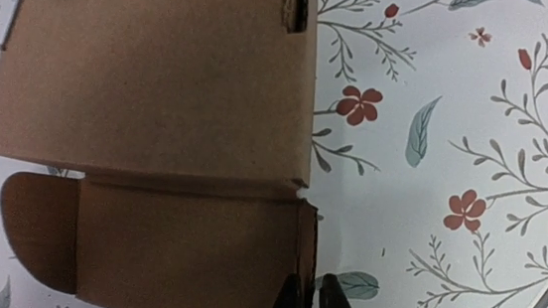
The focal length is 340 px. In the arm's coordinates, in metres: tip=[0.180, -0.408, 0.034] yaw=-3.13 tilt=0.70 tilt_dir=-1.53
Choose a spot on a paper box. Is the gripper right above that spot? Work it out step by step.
Paper box: pixel (165, 70)
Spot straight below the gripper: (314, 270)
Gap right in the image ≈ -0.037 m
Gap up in the image ≈ 0.059 m
Image right, in the arm's axes = (cos(yaw), sin(yaw)) = (cos(-3.13), sin(-3.13)) = (-1.000, -0.012)
Image up, in the arm's axes = (-sin(yaw), cos(yaw)) = (0.012, -1.000)
Move = gap right × image right + gap up × image up = -0.037 × (-1.000, -0.012) + 0.059 × (0.012, -1.000) = (0.038, -0.059) m
Goal = tip + move = (0.180, -0.408) + (0.038, -0.059) = (0.218, -0.467) m
Length of the move = √(0.038² + (-0.059)²) = 0.070 m
Lined up (within 0.02 m)? 0.070 ≥ 0.02, so no
